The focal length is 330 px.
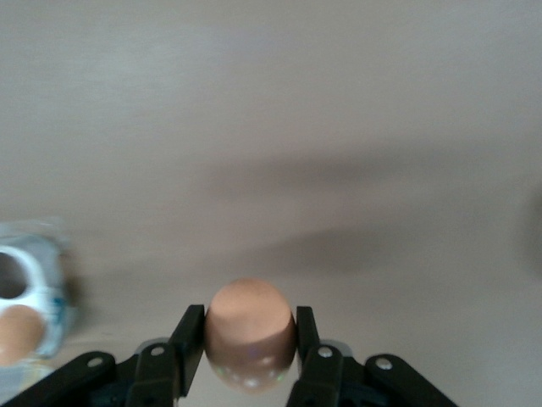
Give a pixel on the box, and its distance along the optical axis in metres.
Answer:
(30, 297), 0.253 metres

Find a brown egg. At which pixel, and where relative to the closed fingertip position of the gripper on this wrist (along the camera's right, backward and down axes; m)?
(250, 333), offset (0.001, 0.026, -0.006)

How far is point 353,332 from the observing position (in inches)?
12.90

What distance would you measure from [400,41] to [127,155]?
0.240 metres

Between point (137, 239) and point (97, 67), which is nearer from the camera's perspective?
point (97, 67)

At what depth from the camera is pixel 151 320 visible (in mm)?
306

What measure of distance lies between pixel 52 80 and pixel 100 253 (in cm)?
14.5

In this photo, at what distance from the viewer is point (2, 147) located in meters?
0.258

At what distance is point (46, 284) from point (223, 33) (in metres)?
0.241

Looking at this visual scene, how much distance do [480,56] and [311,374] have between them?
29.1 centimetres

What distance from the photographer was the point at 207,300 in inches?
12.04

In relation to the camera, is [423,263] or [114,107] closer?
[114,107]

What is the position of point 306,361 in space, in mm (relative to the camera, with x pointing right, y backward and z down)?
(12, -111, 53)

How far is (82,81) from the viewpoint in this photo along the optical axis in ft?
0.821

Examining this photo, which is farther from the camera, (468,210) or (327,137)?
(468,210)

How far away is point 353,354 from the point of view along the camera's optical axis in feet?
1.092

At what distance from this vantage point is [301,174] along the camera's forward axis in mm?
282

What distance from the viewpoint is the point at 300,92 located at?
10.44 inches

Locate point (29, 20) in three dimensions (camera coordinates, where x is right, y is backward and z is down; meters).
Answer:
(-0.178, -0.237, -0.134)
